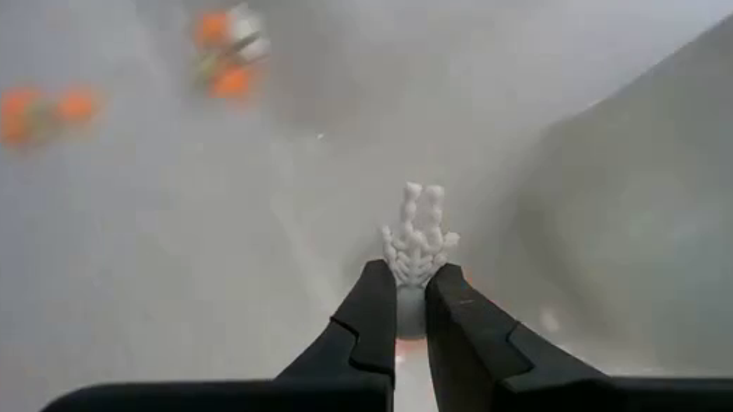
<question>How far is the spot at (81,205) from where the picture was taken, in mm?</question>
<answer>301 millimeters</answer>
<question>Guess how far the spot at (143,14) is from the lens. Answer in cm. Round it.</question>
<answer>31 centimeters</answer>
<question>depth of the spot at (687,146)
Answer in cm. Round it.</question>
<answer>24 centimeters</answer>
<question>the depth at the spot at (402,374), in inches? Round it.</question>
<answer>10 inches</answer>
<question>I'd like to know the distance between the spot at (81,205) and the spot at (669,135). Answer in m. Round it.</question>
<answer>0.36 meters</answer>
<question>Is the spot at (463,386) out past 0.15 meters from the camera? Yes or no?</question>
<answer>No</answer>
